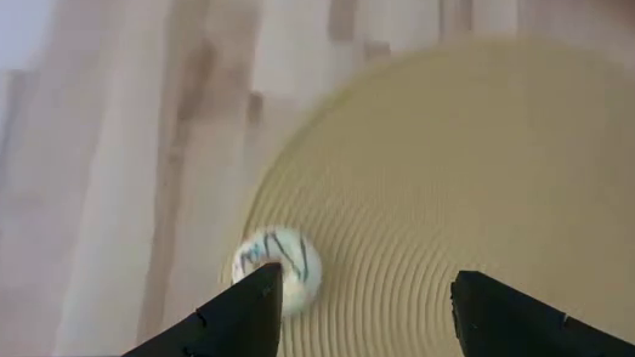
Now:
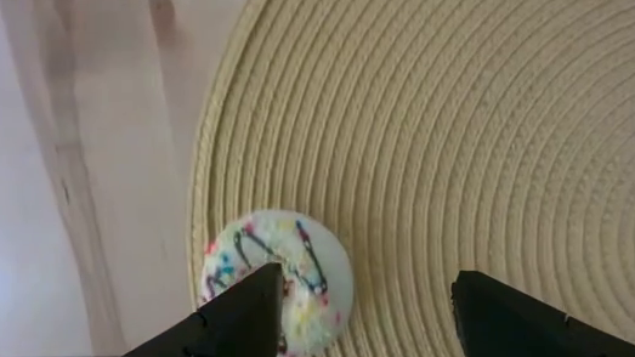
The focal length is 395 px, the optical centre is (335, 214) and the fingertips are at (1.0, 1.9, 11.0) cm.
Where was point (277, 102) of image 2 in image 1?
[305, 171]
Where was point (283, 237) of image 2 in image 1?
[291, 243]
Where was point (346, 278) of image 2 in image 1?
[318, 275]
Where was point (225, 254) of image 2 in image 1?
[256, 243]
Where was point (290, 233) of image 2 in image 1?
[295, 242]
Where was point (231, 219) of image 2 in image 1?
[259, 227]
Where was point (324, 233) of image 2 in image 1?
[312, 248]
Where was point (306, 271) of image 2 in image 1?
[298, 264]
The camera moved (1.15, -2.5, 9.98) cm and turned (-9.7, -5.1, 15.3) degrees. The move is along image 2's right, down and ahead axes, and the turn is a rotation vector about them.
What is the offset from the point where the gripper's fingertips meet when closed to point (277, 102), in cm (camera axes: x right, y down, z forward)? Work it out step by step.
Match in image 1: (305, 171)
Lens distortion: small
Without the rotation = (305, 171) rotated by (9.7, 5.1, -15.3) degrees = (320, 108)
Parallax in x = 320 - 277 = 43 px
Pixels from centre = 320 - 335 = -15 px
Depth = (focal length * move right - pixels from centre * move ahead) / parallax = (395 * 1.15 - (-15) * 9.98) / 43 = (454.25 - (-149.7)) / 43 = 603.95 / 43 = 14.0 cm
Right of the camera = (x - centre x) * depth / focal length = (277 - 335) * 14.0 / 395 = -2.1 cm
Down from the camera = (y - centre y) * depth / focal length = (102 - 214) * 14.0 / 395 = -4.0 cm
From the fingertips = (right, down, depth) - fingertips = (-2.1, -4.0, 14.0) - (1.0, 1.9, 11.0) = (-3.1, -5.9, 3.0) cm
If I closed now, would that point be between the fingertips? no
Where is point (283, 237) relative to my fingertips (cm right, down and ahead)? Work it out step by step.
Match in image 1: (291, 243)
Lens distortion: small
Without the rotation = (291, 243) rotated by (9.7, 5.1, -15.3) degrees = (326, 183)
Parallax in y = 183 - 237 = -54 px
Pixels from centre = 183 - 214 = -31 px
Depth = (focal length * move down - pixels from centre * move ahead) / parallax = (395 * (-2.5) - (-31) * 9.98) / (-54) = (-987.5 - (-309.38)) / (-54) = -678.12 / (-54) = 12.6 cm
Right of the camera = (x - centre x) * depth / focal length = (283 - 335) * 12.6 / 395 = -1.7 cm
Down from the camera = (y - centre y) * depth / focal length = (237 - 214) * 12.6 / 395 = 0.7 cm
From the fingertips = (right, down, depth) - fingertips = (-1.7, 0.7, 12.6) - (1.0, 1.9, 11.0) = (-2.7, -1.2, 1.6) cm
If I closed now, would that point be between the fingertips? no
